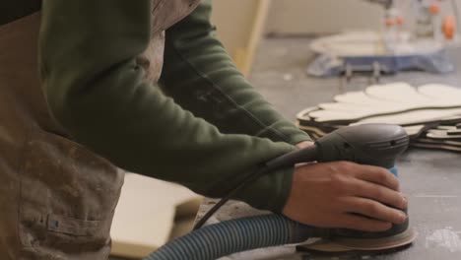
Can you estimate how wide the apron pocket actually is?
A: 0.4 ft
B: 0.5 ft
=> B
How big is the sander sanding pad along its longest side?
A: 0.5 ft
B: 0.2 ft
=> A
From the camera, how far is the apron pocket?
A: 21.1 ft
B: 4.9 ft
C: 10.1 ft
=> B
